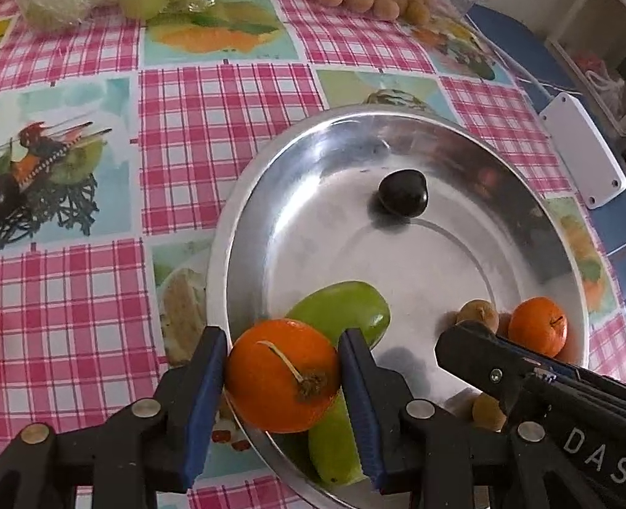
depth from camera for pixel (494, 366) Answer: approximately 4.9in
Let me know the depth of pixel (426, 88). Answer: approximately 11.1in
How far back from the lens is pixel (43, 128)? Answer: approximately 7.0in
